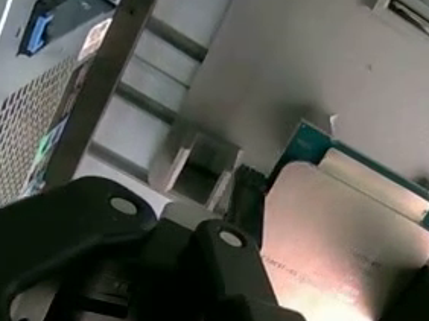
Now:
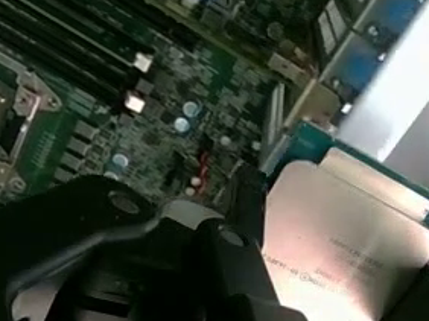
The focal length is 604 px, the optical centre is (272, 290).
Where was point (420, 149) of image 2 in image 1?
[256, 46]
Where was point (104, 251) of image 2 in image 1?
on the gripper
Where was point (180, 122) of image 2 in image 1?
out of view
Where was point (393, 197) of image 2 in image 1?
moved
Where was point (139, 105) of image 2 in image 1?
out of view
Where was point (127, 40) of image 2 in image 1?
out of view
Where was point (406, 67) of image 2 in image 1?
out of view
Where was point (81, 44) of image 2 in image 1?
out of view
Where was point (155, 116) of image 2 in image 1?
out of view
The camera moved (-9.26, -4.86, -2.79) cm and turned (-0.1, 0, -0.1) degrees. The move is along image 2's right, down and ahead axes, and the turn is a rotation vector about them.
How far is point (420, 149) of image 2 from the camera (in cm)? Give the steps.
Same point in image 1: (256, 46)
Lens distortion: small
With the camera's turn undone = (256, 46) rotated by (0.1, 0, 0.1) degrees = (256, 45)
Disparity in x = 256 - 420 = -164 px
Pixels from centre = 256 - 272 = -16 px
Depth = (focal length * move right - pixels from centre * move ahead) / disparity = (604 * (-9.26) - (-16) * (-2.79)) / (-164) = (-5593.04 - 44.64) / (-164) = -5637.68 / (-164) = 34.4 cm
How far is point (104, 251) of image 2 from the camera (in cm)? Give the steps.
Same point in image 1: it moves with the camera, so can't triangulate
Depth ~ 10.1 cm
